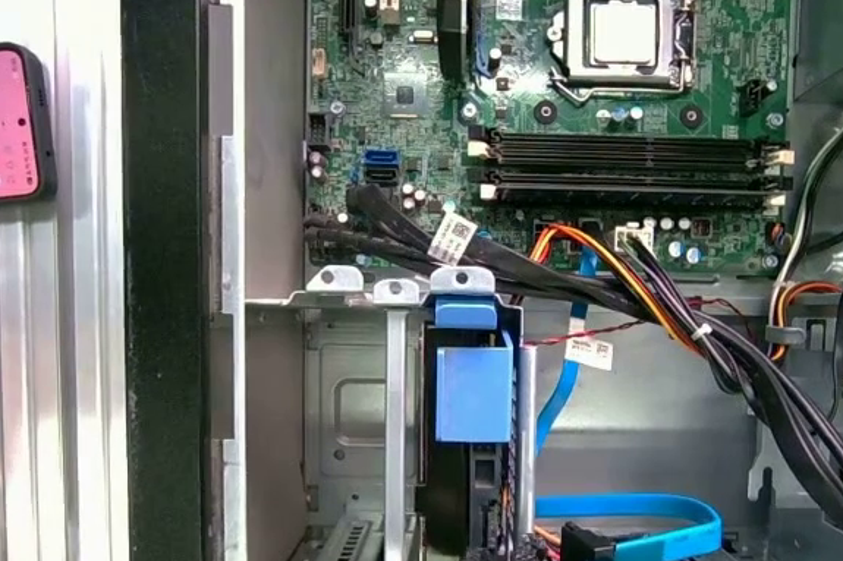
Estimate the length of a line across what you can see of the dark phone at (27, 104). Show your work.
Actual size ~ 7.5 cm
Edges: (27, 50), (27, 199)
Size in the image = 199 - 50 = 149 px
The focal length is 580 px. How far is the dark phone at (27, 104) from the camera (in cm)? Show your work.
Distance from the camera = focal length * actual size / size in the image = 580 * 7.5 / 149 = 29.2 cm
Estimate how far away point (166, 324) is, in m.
0.139
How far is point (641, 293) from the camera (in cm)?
24.6
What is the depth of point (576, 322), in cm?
25.8
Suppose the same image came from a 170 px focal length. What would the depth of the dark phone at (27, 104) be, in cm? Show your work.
Distance from the camera = focal length * actual size / size in the image = 170 * 7.5 / 149 = 8.6 cm
